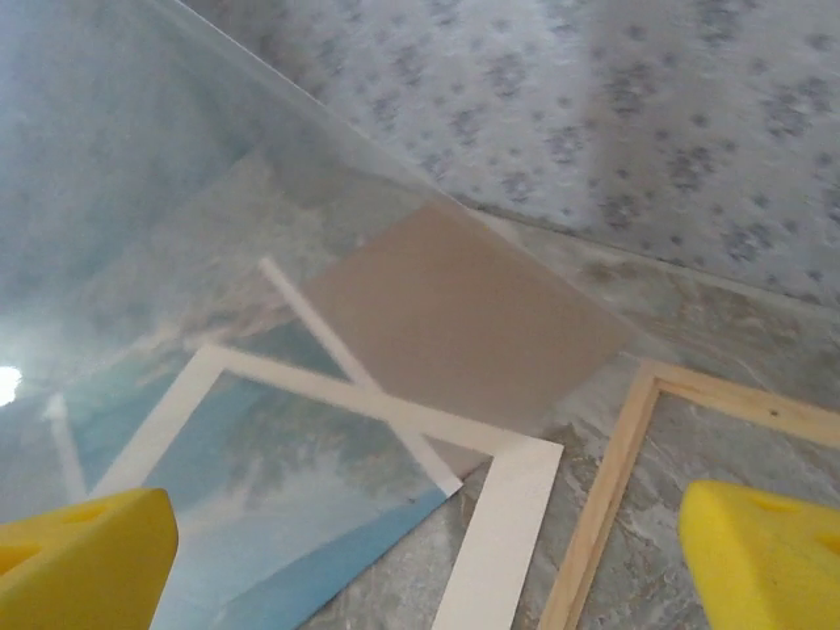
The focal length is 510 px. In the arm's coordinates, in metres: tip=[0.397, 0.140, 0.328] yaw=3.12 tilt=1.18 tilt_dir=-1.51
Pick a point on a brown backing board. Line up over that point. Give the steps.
Brown backing board: pixel (465, 328)
Where the gripper would land: below the picture
Error right in the picture ≈ -0.019 m
Error up in the picture ≈ 0.295 m
Picture right, in the arm's axes = (cos(yaw), sin(yaw)) = (cos(3.12), sin(3.12)) = (-1.000, 0.022)
Picture up, in the arm's axes = (-sin(yaw), cos(yaw)) = (-0.022, -1.000)
Move = error right * picture right + error up * picture up = -0.019 * (-1.000, 0.022) + 0.295 * (-0.022, -1.000) = (0.013, -0.295) m
Target = tip + move = (0.397, 0.140) + (0.013, -0.295) = (0.410, -0.155) m
Distance to move = sqrt(0.013^2 + (-0.295)^2) = 0.295 m
Lined up already (within 0.02 m)? 0.295 >= 0.02, so no
